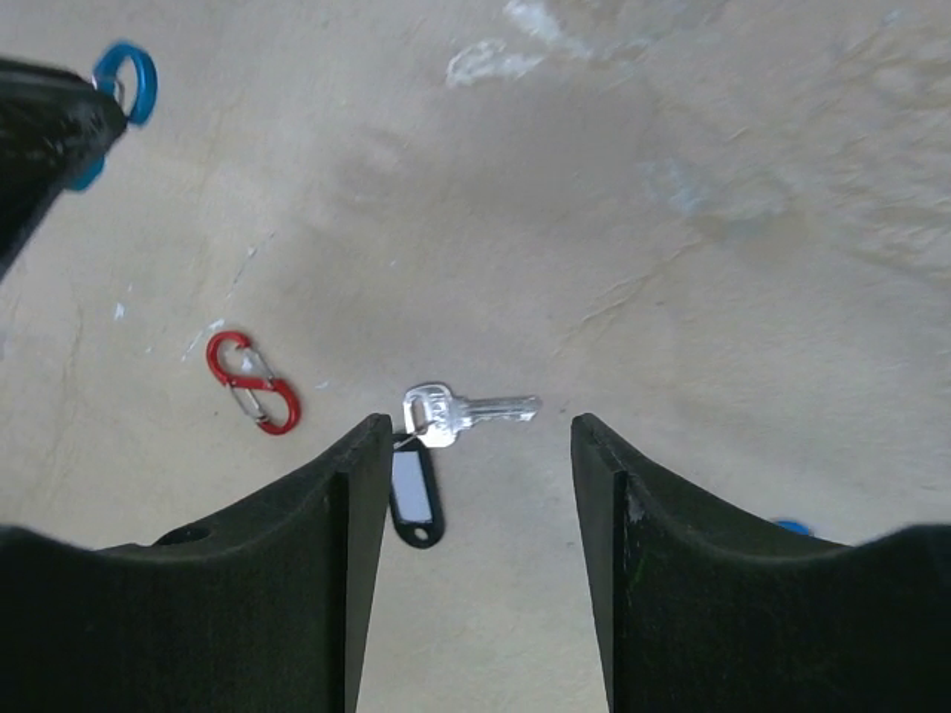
For the blue clip at (107, 67) to reach the red clip at (248, 382), which vertical direction in the image does it need to move?
Answer:
Down
Tell me: which way should the gripper move sideways to line up with the red clip at (248, 382), left or right?
Answer:
Left
If I nudge the gripper to the left, will it move away from the blue clip at (107, 67)?
Answer:
No
